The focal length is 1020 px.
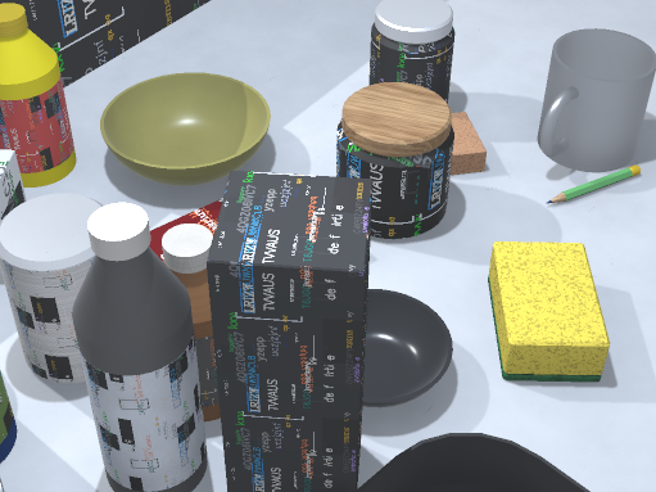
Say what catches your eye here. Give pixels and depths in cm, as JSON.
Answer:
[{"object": "sponge", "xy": [546, 312], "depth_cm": 68.5}, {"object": "bowl", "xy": [185, 127], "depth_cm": 89.8}, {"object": "jar", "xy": [412, 43], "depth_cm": 84.4}, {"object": "box", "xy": [290, 343], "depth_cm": 49.2}]

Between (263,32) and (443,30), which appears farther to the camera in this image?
(263,32)

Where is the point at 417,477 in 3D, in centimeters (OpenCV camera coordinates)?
(5.3, 13.7, 61.0)

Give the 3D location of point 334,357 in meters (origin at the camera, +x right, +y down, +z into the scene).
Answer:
(0.003, 0.054, 0.496)

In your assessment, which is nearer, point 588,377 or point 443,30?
point 588,377

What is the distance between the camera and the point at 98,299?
51.8 cm

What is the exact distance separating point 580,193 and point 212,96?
0.328 meters

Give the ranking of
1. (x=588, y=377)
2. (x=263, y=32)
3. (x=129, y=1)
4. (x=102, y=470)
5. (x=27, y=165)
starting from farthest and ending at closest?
(x=129, y=1) → (x=263, y=32) → (x=27, y=165) → (x=588, y=377) → (x=102, y=470)

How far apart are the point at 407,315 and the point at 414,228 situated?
98 millimetres

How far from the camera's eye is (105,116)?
0.846 m

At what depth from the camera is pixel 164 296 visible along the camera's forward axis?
20.75 inches

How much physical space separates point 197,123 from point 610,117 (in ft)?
1.155

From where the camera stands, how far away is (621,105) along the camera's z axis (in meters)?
0.821

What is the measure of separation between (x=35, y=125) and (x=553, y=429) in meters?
0.457

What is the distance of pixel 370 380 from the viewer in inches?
26.90

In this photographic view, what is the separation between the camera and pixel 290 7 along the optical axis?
1.076m

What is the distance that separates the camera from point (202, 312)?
60.1 centimetres

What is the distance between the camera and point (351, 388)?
20.08 inches
